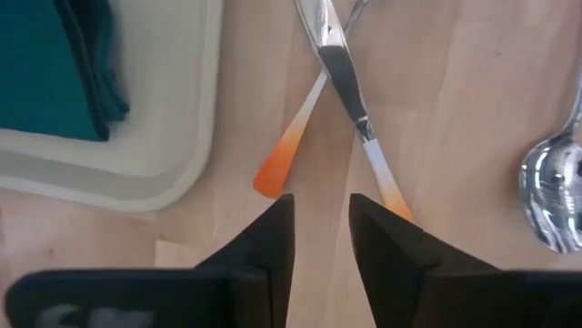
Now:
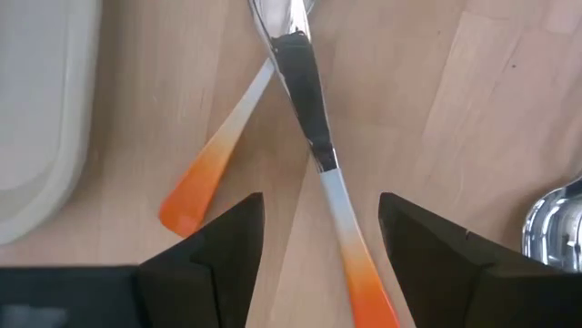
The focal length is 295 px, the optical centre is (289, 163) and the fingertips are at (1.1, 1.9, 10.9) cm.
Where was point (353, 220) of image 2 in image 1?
[389, 175]
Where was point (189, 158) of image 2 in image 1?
[272, 144]
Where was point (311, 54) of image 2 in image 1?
[347, 57]
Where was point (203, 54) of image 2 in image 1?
[278, 72]
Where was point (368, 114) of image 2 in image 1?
[394, 98]
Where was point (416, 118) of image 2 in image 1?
[429, 98]
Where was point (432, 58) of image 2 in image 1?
[437, 55]
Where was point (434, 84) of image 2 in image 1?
[440, 73]
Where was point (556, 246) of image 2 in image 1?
[547, 178]
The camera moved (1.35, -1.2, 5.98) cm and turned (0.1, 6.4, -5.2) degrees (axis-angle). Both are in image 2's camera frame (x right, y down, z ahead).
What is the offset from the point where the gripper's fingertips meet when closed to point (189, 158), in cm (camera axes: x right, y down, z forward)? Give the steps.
Same point in image 1: (272, 144)
Lens distortion: small
Corrected for the turn = (272, 144) rotated by (-0.1, -6.4, 5.2) degrees = (240, 141)
Shift in x = 240 - 189 = 51 px
Pixels from centre = 240 - 289 = -49 px
Depth = (focal length * move right - pixels from centre * move ahead) / shift = (295 * 1.35 - (-49) * 5.98) / 51 = (398.25 - (-293.02)) / 51 = 691.27 / 51 = 13.6 cm
Right of the camera = (x - centre x) * depth / focal length = (189 - 289) * 13.6 / 295 = -4.6 cm
Down from the camera = (y - centre y) * depth / focal length = (158 - 163) * 13.6 / 295 = -0.2 cm
From the fingertips = (right, down, depth) - fingertips = (-4.6, -0.2, 13.6) - (1.1, 1.9, 10.9) = (-5.7, -2.1, 2.7) cm
Would closing now pinch that exact spot? no
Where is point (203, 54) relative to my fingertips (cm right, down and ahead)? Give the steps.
Same point in image 1: (278, 72)
Lens distortion: small
Corrected for the turn = (278, 72) rotated by (-0.1, -6.4, 5.2) degrees = (253, 70)
Shift in x = 253 - 203 = 50 px
Pixels from centre = 253 - 289 = -36 px
Depth = (focal length * move right - pixels from centre * move ahead) / shift = (295 * 1.35 - (-36) * 5.98) / 50 = (398.25 - (-215.28)) / 50 = 613.53 / 50 = 12.3 cm
Right of the camera = (x - centre x) * depth / focal length = (203 - 289) * 12.3 / 295 = -3.6 cm
Down from the camera = (y - centre y) * depth / focal length = (54 - 163) * 12.3 / 295 = -4.5 cm
From the fingertips = (right, down, depth) - fingertips = (-3.6, -4.5, 12.3) - (1.1, 1.9, 10.9) = (-4.7, -6.4, 1.4) cm
Would closing now pinch that exact spot? no
